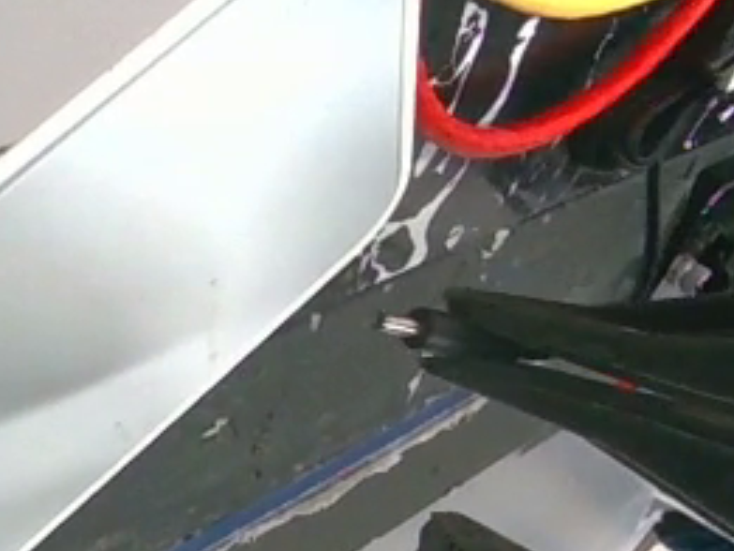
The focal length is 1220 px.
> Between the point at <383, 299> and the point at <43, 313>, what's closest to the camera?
the point at <43, 313>
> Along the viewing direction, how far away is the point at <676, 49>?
323 millimeters
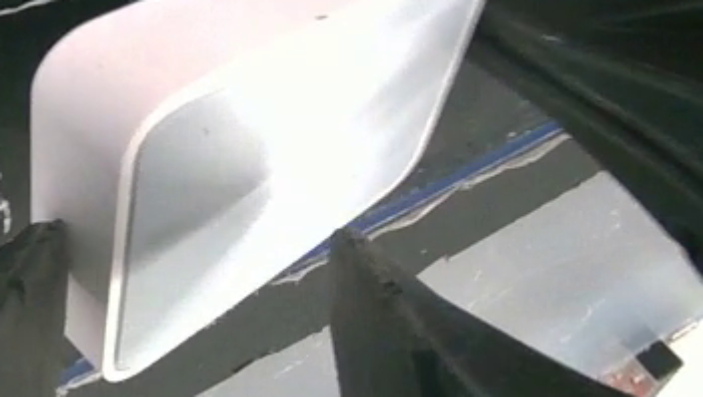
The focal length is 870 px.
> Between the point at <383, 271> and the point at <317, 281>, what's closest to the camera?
the point at <383, 271>
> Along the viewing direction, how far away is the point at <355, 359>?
121 millimeters
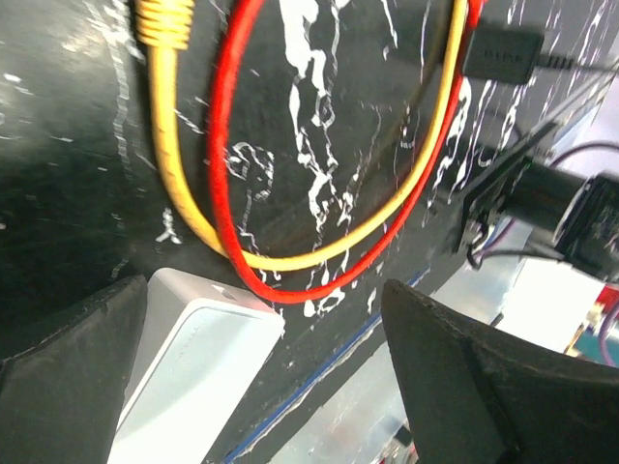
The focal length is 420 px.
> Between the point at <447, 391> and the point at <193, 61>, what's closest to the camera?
the point at <447, 391>
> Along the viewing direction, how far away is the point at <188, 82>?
124 millimeters
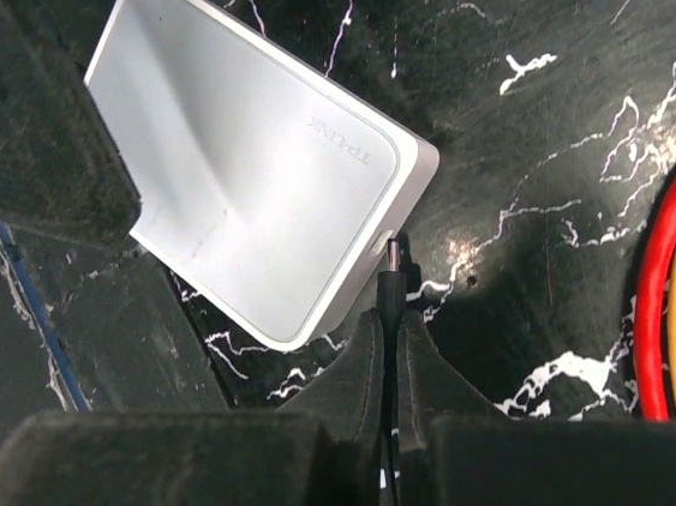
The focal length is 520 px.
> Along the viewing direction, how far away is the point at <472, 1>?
136 millimeters
